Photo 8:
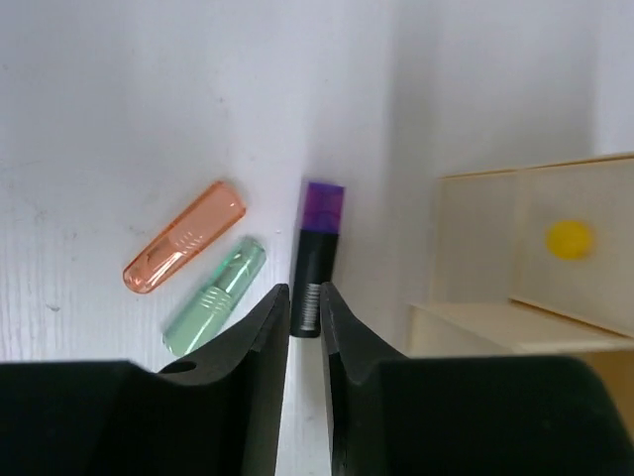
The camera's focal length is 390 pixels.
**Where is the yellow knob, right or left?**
Right.

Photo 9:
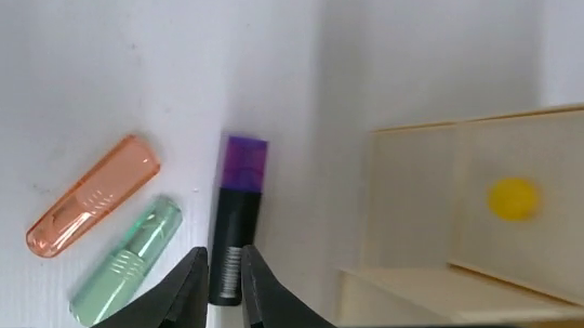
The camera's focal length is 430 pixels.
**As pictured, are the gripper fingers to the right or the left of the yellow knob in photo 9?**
Left.

